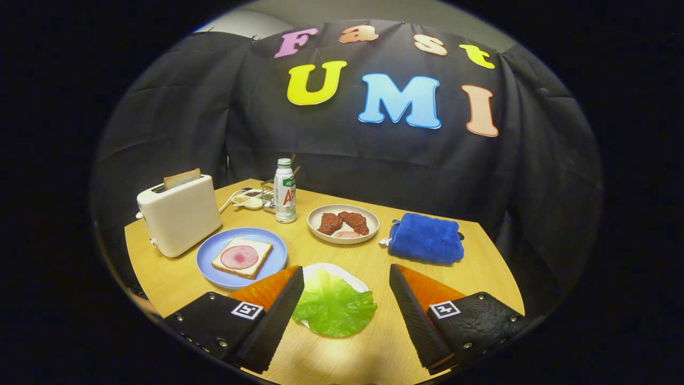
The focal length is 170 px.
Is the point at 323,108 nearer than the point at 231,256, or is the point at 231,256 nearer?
the point at 231,256

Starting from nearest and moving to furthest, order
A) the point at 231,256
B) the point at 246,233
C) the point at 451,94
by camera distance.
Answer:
the point at 231,256, the point at 246,233, the point at 451,94

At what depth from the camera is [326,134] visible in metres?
0.723

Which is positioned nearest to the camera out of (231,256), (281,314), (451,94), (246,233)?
(281,314)

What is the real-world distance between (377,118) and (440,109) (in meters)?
0.285

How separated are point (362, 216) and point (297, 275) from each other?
0.414 m

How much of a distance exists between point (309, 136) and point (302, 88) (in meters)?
0.304

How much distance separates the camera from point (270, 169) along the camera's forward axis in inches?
34.25

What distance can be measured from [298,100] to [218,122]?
0.605 meters

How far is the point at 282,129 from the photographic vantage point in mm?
774

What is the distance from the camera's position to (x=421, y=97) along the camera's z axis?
21.89 inches

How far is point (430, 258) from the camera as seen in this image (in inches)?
13.51

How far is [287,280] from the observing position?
10.8 cm

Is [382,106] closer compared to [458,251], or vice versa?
[458,251]

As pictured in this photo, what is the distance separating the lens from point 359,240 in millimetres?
416

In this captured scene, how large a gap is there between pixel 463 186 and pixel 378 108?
0.533m

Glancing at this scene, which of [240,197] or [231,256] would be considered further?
[240,197]

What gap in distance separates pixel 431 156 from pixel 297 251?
625 mm

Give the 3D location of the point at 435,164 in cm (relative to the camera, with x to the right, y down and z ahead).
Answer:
(36.4, -14.2, 63.6)

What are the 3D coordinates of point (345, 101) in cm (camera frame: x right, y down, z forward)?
(-0.7, -47.1, 65.1)

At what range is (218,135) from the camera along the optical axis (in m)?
0.821

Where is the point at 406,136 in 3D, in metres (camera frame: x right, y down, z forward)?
(0.241, -0.272, 0.634)

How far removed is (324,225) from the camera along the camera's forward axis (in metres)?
0.471
